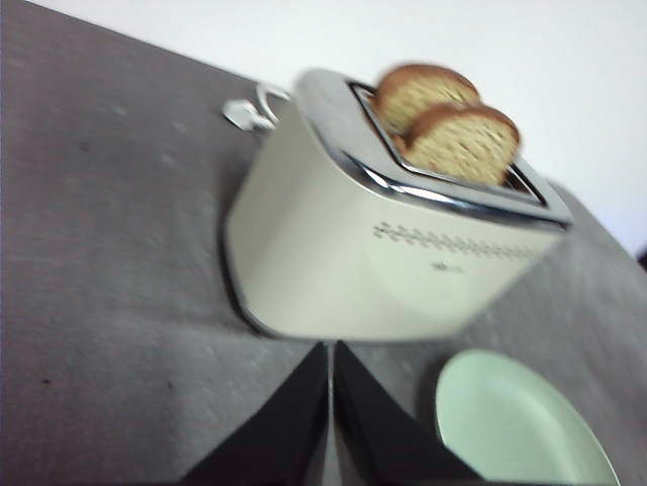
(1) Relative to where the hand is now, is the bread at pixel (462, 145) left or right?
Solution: Right
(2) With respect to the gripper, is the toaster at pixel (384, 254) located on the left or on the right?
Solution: Right
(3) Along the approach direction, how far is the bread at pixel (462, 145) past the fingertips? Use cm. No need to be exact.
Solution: Approx. 23 cm
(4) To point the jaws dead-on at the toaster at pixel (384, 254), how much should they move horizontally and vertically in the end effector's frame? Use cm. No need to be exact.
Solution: Right: 4 cm, then down: 5 cm
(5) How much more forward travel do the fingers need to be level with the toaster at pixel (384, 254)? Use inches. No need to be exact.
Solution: Approx. 7 in
